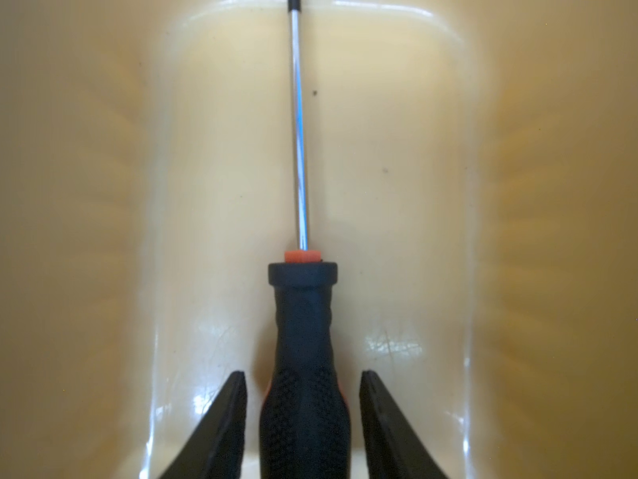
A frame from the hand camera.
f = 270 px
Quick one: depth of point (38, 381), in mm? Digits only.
74
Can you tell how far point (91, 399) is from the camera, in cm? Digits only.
9.0
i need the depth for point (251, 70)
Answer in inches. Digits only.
4.5
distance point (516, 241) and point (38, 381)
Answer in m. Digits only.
0.159
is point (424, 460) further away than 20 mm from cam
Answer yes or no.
yes
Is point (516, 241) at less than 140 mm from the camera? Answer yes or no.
yes
